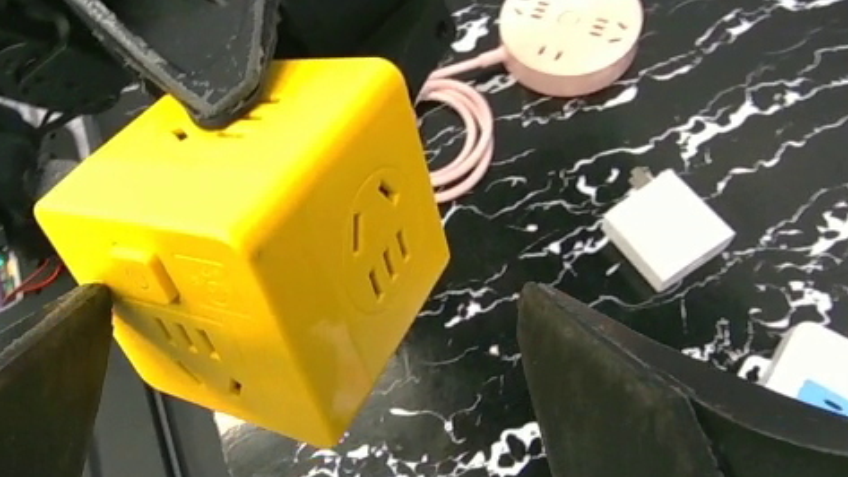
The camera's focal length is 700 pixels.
### Is the small white block seen at (660, 226)'s width under 0.1 metres? True or false?
true

### Could you estimate how far the small white block seen at (660, 226) is from the camera, in meters? No need to be exact. Just the number.
0.44

